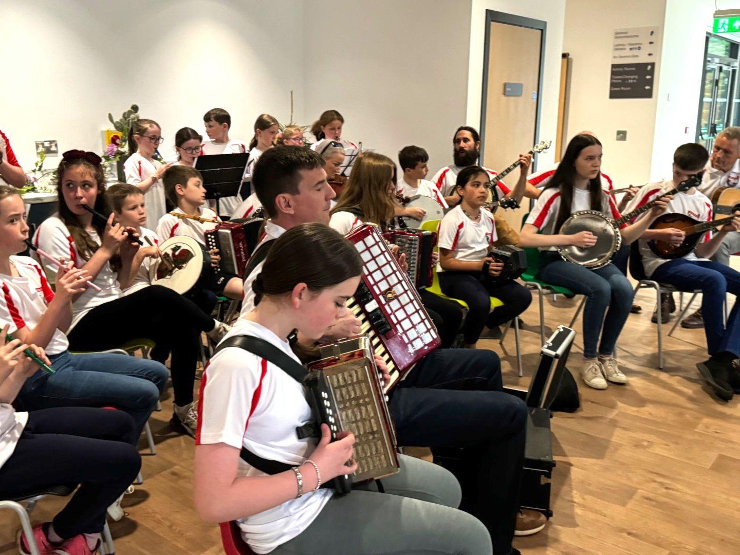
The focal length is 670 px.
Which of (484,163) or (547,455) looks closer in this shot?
(547,455)

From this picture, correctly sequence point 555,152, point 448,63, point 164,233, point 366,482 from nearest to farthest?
point 366,482 → point 164,233 → point 448,63 → point 555,152

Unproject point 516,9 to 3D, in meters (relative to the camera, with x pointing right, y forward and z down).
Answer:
(1.36, 6.28, -2.50)

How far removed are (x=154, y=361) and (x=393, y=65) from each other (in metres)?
4.64

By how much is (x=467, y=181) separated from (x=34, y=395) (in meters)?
2.34

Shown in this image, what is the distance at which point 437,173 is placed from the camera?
5584mm

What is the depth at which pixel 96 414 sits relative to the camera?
6.81ft

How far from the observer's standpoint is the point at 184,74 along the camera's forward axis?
20.0 ft

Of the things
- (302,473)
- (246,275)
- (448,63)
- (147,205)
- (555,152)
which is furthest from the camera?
(555,152)

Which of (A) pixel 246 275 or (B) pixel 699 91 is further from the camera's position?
(B) pixel 699 91

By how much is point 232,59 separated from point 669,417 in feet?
16.7

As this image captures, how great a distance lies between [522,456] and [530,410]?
0.53 m

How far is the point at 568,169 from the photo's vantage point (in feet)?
12.6

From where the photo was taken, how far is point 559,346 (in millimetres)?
2441

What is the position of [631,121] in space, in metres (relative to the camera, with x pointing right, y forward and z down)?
(3.39, 8.74, -2.03)

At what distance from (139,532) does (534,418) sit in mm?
1494

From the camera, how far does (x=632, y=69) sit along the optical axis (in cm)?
856

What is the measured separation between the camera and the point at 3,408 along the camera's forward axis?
1.81 metres

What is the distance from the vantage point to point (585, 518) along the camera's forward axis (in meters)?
2.46

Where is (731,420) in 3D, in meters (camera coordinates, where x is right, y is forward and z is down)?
(1.76, 3.30, 0.69)

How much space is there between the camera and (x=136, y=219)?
309 centimetres

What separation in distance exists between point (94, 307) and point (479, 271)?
6.36 ft

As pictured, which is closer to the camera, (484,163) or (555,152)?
(484,163)
